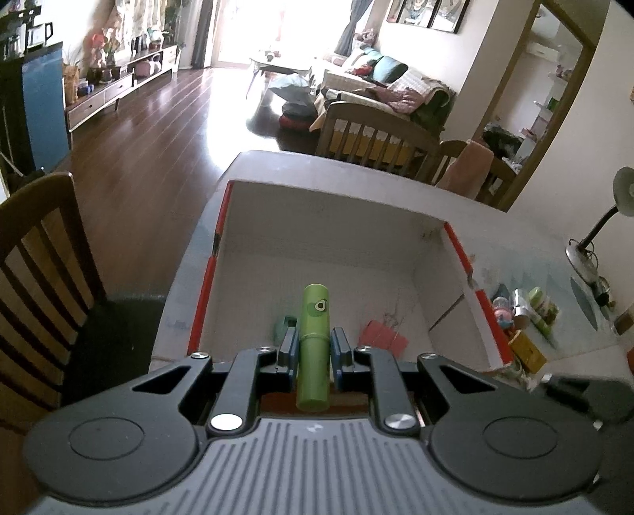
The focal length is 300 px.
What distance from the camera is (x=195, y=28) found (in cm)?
307.1

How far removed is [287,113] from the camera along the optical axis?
2.376 meters

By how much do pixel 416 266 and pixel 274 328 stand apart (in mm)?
231

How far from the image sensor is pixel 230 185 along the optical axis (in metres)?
0.303

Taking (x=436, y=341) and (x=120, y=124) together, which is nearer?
(x=436, y=341)

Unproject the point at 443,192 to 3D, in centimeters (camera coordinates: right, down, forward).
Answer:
(32.9, -18.2, 68.9)

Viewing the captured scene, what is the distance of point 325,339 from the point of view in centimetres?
14.9

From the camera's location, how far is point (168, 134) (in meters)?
2.064

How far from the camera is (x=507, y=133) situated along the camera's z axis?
9.619 feet

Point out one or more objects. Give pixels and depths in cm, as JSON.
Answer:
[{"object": "open box", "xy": [317, 238], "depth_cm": 37.4}, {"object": "green tube", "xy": [315, 337], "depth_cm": 14.8}]

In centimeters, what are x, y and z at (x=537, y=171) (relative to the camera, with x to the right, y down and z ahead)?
(111.7, -46.4, 112.0)

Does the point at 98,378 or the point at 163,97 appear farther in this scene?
the point at 163,97

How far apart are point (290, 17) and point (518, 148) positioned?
370.8cm

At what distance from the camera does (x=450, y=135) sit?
200.9 centimetres

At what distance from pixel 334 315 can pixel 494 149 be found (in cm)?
375.6

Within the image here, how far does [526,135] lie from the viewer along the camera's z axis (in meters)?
2.444

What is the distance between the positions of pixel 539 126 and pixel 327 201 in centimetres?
347.8

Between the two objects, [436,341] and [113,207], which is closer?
[436,341]
